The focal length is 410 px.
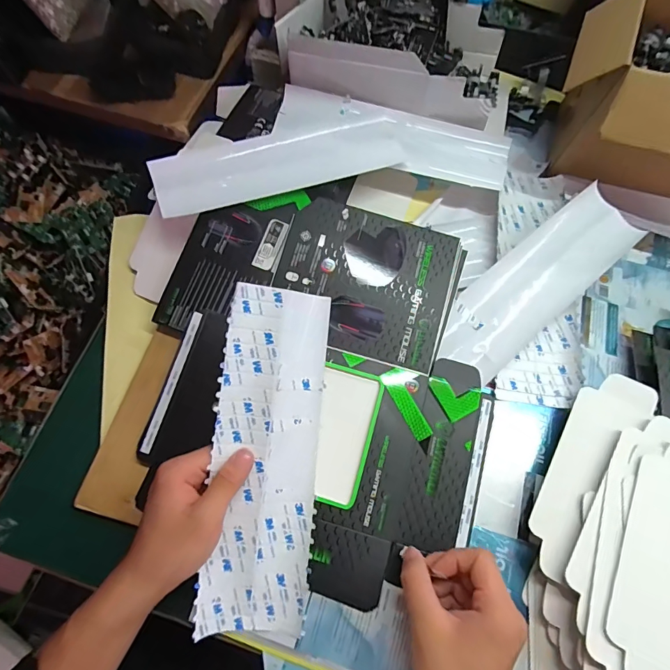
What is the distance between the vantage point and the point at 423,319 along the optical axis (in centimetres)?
42.8

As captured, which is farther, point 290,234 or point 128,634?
point 290,234

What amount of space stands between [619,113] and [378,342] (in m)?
0.327

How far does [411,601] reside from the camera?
1.030ft

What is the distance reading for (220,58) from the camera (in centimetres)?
61.7

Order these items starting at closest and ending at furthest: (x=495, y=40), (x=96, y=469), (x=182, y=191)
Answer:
(x=96, y=469) → (x=182, y=191) → (x=495, y=40)

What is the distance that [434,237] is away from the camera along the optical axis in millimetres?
449

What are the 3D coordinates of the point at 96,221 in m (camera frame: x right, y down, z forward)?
(-0.357, -0.171, 0.621)

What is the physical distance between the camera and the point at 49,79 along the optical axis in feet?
1.899

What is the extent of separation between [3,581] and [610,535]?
1.091 metres

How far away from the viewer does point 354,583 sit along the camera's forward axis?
0.355m

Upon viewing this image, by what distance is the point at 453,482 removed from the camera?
384mm

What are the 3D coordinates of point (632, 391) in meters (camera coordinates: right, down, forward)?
(0.288, 0.054, 0.402)

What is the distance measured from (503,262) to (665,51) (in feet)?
0.914

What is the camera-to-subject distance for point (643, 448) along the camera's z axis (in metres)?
0.370

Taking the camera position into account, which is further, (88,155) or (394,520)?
(88,155)

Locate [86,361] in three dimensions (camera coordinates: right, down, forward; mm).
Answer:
(-268, 28, 446)

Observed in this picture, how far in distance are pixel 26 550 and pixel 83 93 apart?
0.572m

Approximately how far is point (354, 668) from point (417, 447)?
187mm

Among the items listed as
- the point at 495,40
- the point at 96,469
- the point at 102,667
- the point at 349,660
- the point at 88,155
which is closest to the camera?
the point at 102,667

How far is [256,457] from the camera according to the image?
1.144 ft

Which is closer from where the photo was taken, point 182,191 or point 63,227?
point 182,191

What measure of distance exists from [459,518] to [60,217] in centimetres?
66.3
